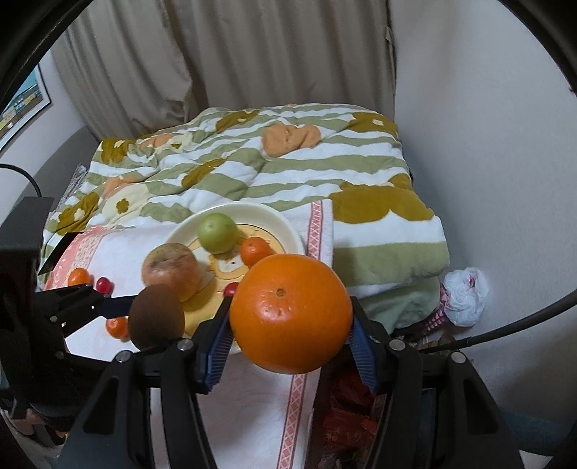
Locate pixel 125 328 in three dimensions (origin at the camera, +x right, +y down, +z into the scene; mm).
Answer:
(-222, 111, 225)

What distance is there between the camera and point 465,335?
45.8 centimetres

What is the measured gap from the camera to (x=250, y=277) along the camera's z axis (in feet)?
0.32

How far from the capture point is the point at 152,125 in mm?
1110

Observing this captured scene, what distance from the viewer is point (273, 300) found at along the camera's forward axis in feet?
0.28

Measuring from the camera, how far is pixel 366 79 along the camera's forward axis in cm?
93.9

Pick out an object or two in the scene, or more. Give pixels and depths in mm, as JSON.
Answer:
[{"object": "large orange", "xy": [290, 312], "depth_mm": 81}]

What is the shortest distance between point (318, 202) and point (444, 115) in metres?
0.62

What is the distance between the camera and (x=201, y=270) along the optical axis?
271 mm

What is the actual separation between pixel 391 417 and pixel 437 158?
862 mm

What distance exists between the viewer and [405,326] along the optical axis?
1.761 ft

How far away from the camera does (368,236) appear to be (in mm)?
394

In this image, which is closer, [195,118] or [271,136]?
[271,136]

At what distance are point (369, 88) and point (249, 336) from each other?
139.7 centimetres

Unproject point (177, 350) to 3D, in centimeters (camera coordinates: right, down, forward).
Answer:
(-4.3, 4.0, 7.1)

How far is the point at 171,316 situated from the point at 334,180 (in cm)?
53.3

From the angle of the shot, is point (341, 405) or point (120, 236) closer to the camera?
point (120, 236)

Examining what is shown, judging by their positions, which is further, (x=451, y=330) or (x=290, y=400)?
(x=451, y=330)
